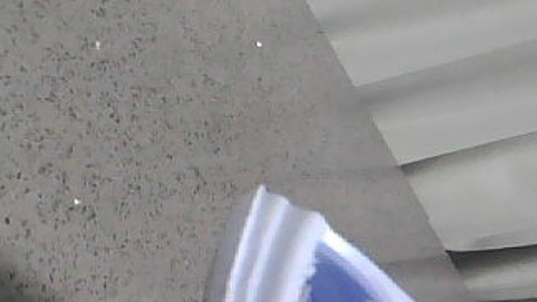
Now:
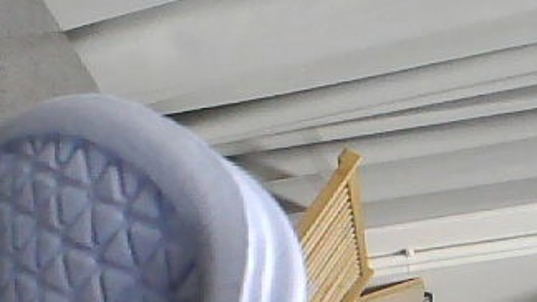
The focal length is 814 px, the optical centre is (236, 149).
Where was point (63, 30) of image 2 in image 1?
[399, 165]
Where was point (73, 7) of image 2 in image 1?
[412, 143]
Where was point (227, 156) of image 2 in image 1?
out of view
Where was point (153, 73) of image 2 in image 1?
[487, 207]
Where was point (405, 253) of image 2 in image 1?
out of view
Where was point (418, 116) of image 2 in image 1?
out of view
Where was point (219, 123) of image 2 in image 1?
out of view
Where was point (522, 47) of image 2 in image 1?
out of view
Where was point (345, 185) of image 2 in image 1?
out of view
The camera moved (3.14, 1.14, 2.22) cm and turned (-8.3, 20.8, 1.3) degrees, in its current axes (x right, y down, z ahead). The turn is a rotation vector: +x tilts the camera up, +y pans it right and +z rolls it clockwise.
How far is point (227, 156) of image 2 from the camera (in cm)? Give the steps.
In image 1: out of view, so can't triangulate
Depth by eye ≈ 111.3 cm
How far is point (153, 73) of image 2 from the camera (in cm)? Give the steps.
In image 1: (487, 207)
Lens distortion: small
Corrected for the turn = (487, 207) rotated by (8.3, -20.8, -1.3) degrees = (183, 85)
Disparity in x = 183 - 153 = 30 px
Pixels from centre = 183 - 236 = -53 px
Depth = (focal length × move right - pixels from centre × move ahead) / disparity = (814 × 3.14 - (-53) × 2.22) / 30 = (2555.96 - (-117.66)) / 30 = 2673.62 / 30 = 89.1 cm
